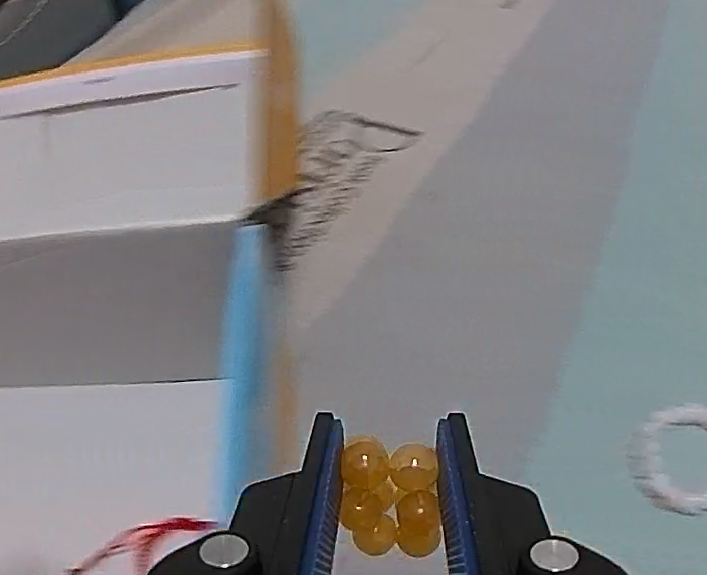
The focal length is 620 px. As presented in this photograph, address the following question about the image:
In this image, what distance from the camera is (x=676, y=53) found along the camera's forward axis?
619 millimetres

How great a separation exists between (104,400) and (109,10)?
0.76m

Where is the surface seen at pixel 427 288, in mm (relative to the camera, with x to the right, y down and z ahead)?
(49, 1, 405)

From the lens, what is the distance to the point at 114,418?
1.137 ft

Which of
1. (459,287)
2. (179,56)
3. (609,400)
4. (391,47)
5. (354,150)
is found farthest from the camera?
(391,47)

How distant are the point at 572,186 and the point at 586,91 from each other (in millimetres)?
168

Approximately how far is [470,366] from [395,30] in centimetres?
48.2

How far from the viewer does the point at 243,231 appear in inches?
10.74

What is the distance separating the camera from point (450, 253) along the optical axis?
426mm

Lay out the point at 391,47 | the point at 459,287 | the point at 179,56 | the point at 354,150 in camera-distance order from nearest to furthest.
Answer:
1. the point at 459,287
2. the point at 179,56
3. the point at 354,150
4. the point at 391,47

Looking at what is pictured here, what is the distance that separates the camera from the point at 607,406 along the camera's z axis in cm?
32.7

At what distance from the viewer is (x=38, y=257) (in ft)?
0.94

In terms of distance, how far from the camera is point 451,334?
375 mm

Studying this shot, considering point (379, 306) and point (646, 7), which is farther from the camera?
point (646, 7)

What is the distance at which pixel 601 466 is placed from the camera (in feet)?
0.99

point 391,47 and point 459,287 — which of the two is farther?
point 391,47

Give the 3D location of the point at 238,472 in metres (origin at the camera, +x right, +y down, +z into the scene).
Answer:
(-0.038, 0.061, 0.197)

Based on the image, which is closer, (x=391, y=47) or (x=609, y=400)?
(x=609, y=400)

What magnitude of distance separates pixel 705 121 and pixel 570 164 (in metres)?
0.18

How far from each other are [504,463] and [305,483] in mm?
240

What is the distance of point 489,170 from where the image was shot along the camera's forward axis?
49.2 centimetres

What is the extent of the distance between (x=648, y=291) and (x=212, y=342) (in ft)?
0.93

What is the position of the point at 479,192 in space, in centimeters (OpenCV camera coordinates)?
(9.7, -7.4, 47.2)
